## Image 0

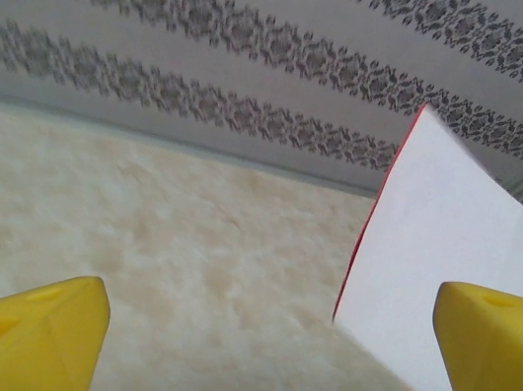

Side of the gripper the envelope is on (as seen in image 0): right
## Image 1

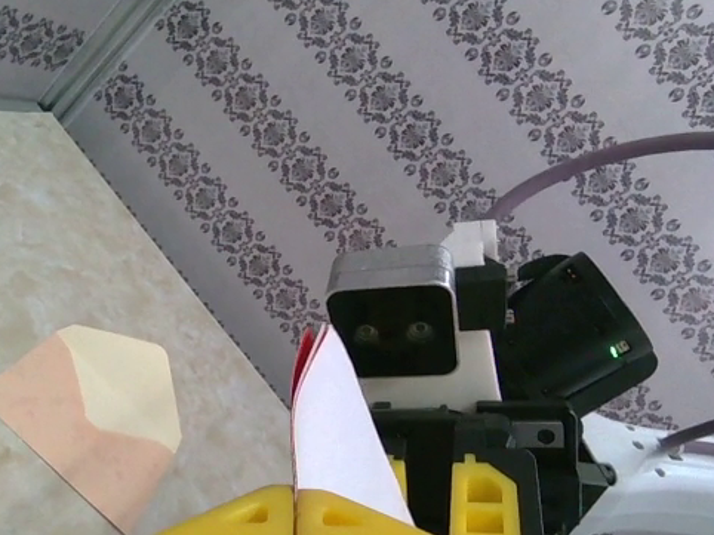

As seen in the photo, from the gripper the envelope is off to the left.
